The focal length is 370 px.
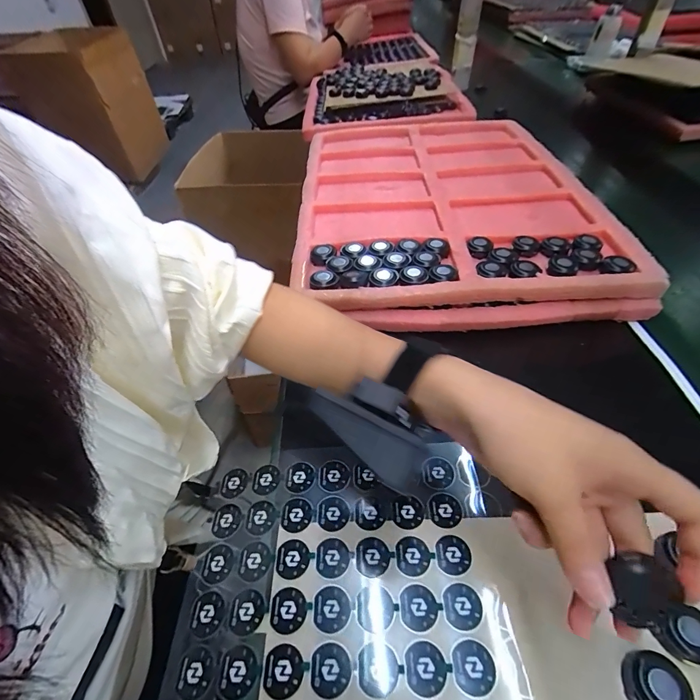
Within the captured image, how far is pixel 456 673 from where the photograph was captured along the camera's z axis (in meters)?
0.210

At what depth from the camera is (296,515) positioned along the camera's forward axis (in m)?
0.275

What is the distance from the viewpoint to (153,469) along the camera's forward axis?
0.256m

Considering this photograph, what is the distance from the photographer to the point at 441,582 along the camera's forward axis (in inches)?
9.49

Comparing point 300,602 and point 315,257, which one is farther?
point 315,257

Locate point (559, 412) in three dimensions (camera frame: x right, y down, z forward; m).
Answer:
(0.100, 0.030, 0.177)

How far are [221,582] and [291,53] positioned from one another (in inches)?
65.00

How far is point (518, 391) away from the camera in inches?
7.28

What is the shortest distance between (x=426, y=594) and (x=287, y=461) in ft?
0.450

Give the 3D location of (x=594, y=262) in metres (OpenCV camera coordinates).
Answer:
(0.252, -0.091, 0.381)

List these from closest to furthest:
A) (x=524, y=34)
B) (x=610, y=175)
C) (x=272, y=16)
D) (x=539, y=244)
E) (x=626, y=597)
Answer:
(x=626, y=597) → (x=539, y=244) → (x=610, y=175) → (x=272, y=16) → (x=524, y=34)

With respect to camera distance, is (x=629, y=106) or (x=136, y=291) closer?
(x=136, y=291)

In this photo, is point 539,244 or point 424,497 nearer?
point 424,497

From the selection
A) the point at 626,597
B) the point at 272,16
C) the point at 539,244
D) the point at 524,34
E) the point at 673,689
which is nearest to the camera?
the point at 626,597

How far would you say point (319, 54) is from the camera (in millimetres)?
1368

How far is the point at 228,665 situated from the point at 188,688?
0.98 inches

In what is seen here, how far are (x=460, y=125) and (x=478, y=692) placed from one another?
2.630 feet

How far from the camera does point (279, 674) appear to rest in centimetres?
21.3

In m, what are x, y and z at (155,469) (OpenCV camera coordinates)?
(-0.135, 0.083, 0.258)

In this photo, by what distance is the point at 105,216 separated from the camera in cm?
19.3

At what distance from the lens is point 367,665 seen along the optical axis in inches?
8.45

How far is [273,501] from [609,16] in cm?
157.1

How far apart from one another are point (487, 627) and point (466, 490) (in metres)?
0.084
